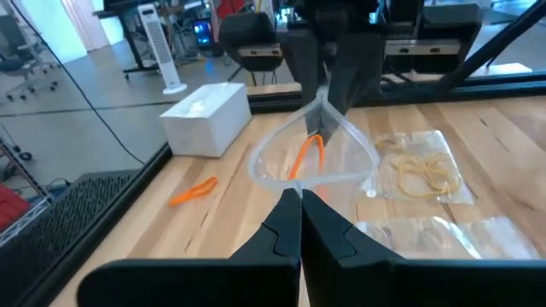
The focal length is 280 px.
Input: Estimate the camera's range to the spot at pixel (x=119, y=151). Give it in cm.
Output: 215.7 centimeters or so.
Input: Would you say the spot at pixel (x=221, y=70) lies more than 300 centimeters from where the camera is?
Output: Yes
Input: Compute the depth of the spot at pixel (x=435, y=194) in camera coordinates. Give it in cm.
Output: 33.8 centimeters, roughly.
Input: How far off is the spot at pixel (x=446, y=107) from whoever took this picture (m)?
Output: 0.513 meters from the camera.
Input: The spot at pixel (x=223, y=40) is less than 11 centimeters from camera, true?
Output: No
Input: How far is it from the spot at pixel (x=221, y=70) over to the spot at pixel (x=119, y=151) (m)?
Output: 1.923 meters
